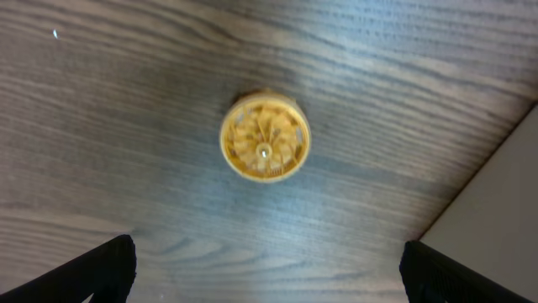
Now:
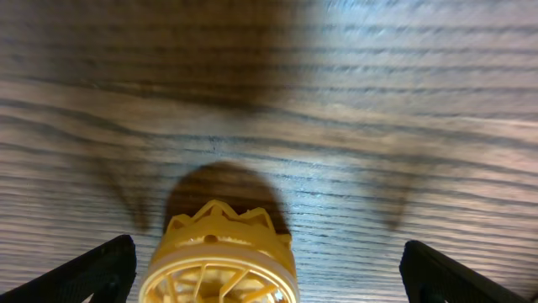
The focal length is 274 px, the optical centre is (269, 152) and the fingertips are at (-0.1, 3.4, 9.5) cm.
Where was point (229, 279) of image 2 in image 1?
[274, 117]
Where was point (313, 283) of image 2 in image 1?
[314, 165]
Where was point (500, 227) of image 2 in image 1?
[430, 134]
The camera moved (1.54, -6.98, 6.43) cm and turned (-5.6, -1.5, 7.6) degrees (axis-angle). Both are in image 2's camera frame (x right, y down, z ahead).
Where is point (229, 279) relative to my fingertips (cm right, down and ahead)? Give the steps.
Same point in image 1: (274, 117)
Lens distortion: small
Corrected for the turn = (274, 117) rotated by (5.6, 1.5, -7.6) degrees = (275, 89)
Disparity in y = 89 − 279 = -190 px
Pixels from centre = 89 − 152 = -63 px
Depth = (focal length × move down − pixels from centre × move ahead) / disparity = (274 × (-6.98) − (-63) × 6.43) / (-190) = (-1912.52 − (-405.09)) / (-190) = -1507.43 / (-190) = 7.9 cm
Right of the camera = (x − centre x) × depth / focal length = (229 − 269) × 7.9 / 274 = -1.2 cm
Down from the camera = (y − centre y) × depth / focal length = (279 − 152) × 7.9 / 274 = 3.7 cm
Offset = (right, down, depth) − fingertips = (-1.2, 3.7, 7.9) − (-0.1, 3.4, 9.5) = (-1.1, 0.3, -1.6) cm
Between the fingers? yes
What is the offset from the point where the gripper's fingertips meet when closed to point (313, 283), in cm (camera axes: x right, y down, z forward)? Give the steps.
Same point in image 1: (314, 165)
Lens distortion: small
Corrected for the turn = (314, 165) rotated by (5.6, 1.5, -7.6) degrees = (321, 132)
Disparity in y = 132 − 283 = -151 px
Pixels from centre = 132 − 152 = -20 px
Depth = (focal length × move down − pixels from centre × move ahead) / disparity = (274 × (-6.98) − (-20) × 6.43) / (-151) = (-1912.52 − (-128.6)) / (-151) = -1783.92 / (-151) = 11.8 cm
Right of the camera = (x − centre x) × depth / focal length = (313 − 269) × 11.8 / 274 = 1.9 cm
Down from the camera = (y − centre y) × depth / focal length = (283 − 152) × 11.8 / 274 = 5.6 cm
Offset = (right, down, depth) − fingertips = (1.9, 5.6, 11.8) − (-0.1, 3.4, 9.5) = (2.0, 2.2, 2.3) cm
Between the fingers? no
